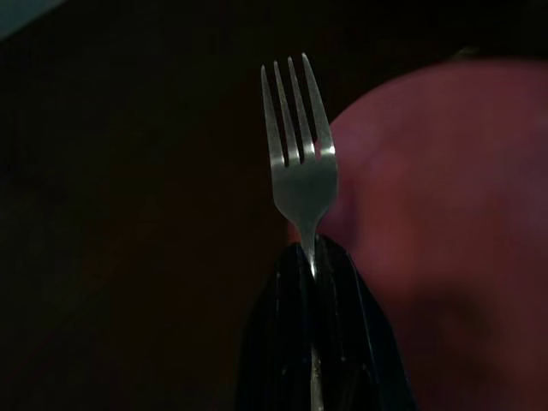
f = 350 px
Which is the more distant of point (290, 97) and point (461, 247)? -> point (461, 247)
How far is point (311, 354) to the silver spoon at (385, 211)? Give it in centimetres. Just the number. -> No silver spoon visible.
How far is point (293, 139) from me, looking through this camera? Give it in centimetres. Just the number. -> 12.3
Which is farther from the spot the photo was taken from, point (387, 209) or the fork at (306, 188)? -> point (387, 209)
